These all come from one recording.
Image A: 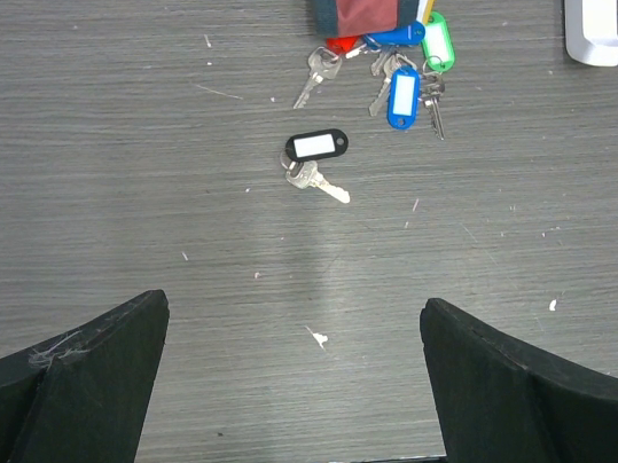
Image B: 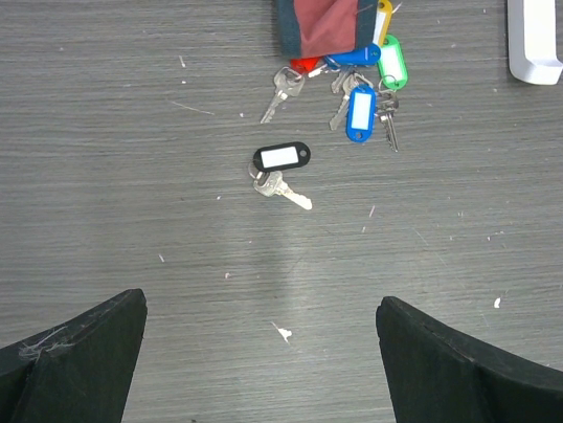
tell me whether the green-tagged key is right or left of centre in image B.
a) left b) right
b
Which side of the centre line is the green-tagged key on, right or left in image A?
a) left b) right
b
